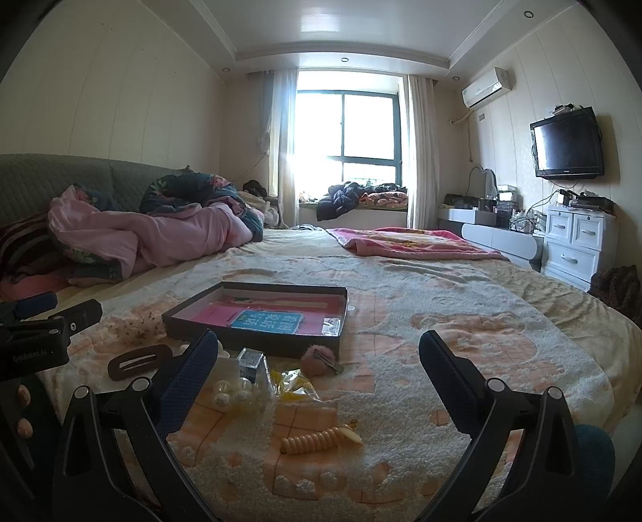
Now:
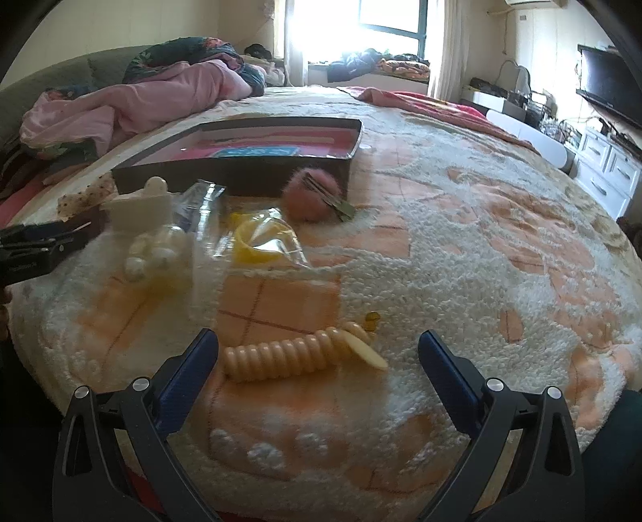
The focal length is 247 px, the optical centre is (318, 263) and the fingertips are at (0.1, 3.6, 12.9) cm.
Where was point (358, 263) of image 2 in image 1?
[345, 397]
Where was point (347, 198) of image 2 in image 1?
[338, 359]
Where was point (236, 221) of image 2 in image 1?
[277, 376]
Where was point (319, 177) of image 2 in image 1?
[322, 350]
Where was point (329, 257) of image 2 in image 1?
[330, 395]
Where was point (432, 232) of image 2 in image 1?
[390, 374]
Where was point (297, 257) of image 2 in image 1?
[314, 396]
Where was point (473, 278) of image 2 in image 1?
[413, 396]
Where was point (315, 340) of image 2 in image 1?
[327, 432]
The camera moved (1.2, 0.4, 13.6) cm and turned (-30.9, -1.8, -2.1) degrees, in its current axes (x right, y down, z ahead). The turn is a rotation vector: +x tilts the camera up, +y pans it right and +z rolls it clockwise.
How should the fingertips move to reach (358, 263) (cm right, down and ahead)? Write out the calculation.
Same point in image 1: (345, 397)
Lens distortion: too large to triangulate
Depth by eye: about 13.9 cm
Right of the camera = (x - centre x) * depth / focal length = (358 - 318) * 13.9 / 247 = 2.3 cm
Down from the camera = (y - centre y) * depth / focal length = (263 - 263) * 13.9 / 247 = 0.0 cm
From the fingertips = (right, down, depth) - fingertips = (2.3, 0.0, 13.9) - (0.1, 3.6, 12.9) = (2.2, -3.6, 1.0) cm
Between the fingers? no
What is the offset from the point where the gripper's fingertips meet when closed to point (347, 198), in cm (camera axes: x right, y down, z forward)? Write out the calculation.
Same point in image 1: (338, 359)
Lens distortion: too large to triangulate
Depth by eye: about 20.7 cm
Right of the camera: about 2.5 cm
Down from the camera: about -5.7 cm
From the fingertips = (right, down, depth) - fingertips = (2.5, -5.7, 20.7) - (0.1, 3.6, 12.9) = (2.4, -9.3, 7.8) cm
Between the fingers? no
